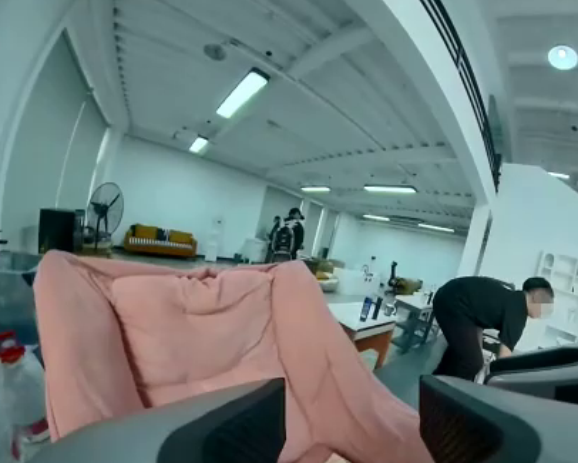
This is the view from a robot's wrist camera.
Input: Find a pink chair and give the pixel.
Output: <181, 326>
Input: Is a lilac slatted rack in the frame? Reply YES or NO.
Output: NO.
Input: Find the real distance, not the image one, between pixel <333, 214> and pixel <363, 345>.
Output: Approximately 5.44 metres.
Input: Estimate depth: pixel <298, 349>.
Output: It's about 0.53 metres away.
